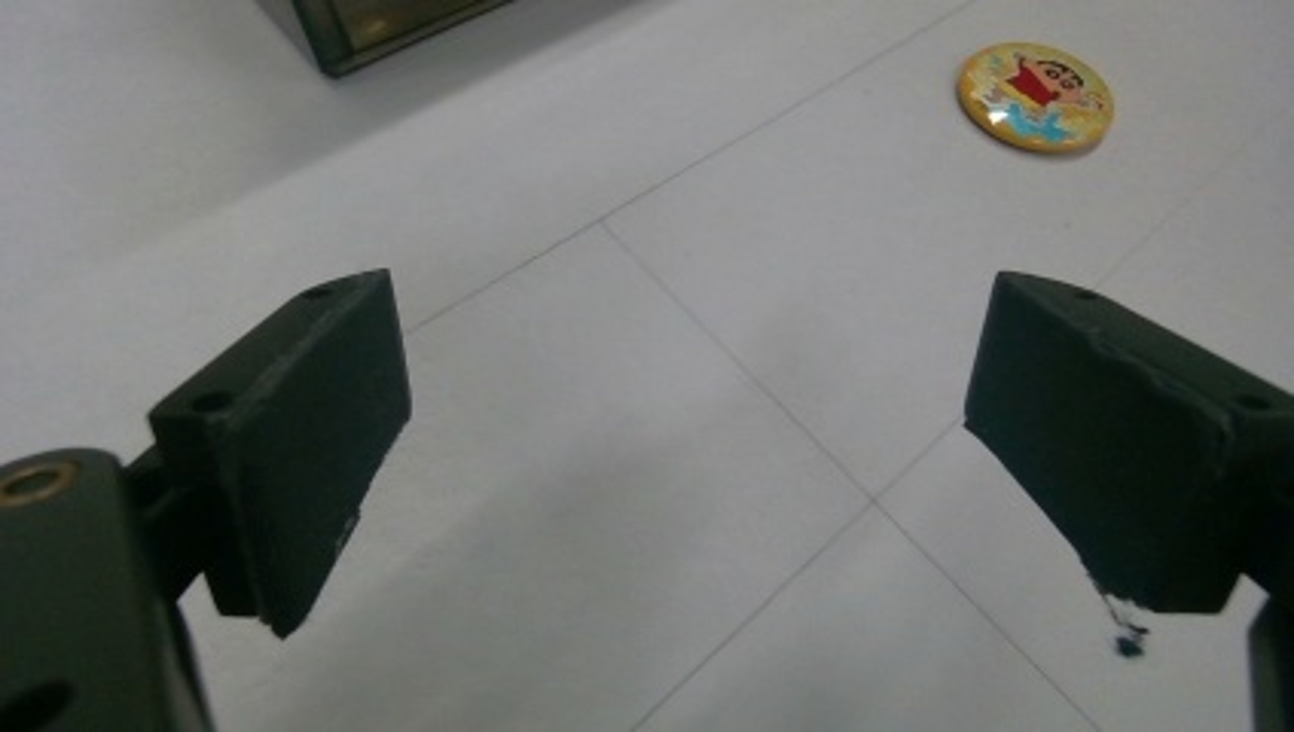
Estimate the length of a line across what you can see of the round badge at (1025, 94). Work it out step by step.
Physical span ≈ 4.2 cm
Edges: (963, 79), (1111, 116)
Apparent span = √((1111 − 963)² + (116 − 79)²) = 153 px
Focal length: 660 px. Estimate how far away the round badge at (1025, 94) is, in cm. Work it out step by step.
Depth = focal length × physical span / apparent span = 660 × 4.2 / 153 = 18.1 cm
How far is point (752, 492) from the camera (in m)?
0.134
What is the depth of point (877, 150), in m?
0.183
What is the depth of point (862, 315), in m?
0.157
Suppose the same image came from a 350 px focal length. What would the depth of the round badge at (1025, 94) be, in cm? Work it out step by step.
Depth = focal length × physical span / apparent span = 350 × 4.2 / 153 = 9.6 cm
